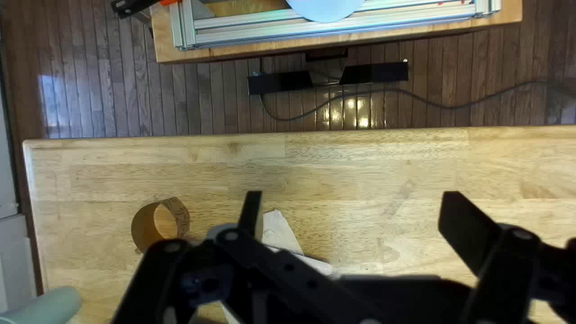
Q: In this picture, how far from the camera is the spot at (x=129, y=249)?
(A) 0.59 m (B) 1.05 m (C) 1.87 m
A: A
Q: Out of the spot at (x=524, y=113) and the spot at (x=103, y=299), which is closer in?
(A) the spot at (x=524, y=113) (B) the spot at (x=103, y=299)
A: B
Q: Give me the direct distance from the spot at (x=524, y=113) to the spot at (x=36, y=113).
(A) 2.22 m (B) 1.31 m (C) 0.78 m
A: A
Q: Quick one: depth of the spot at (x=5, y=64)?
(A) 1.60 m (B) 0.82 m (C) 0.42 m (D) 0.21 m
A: A
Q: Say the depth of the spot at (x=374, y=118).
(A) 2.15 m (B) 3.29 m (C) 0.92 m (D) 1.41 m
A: D
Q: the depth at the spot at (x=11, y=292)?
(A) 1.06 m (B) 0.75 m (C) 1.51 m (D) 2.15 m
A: C
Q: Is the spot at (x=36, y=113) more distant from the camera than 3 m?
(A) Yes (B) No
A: B
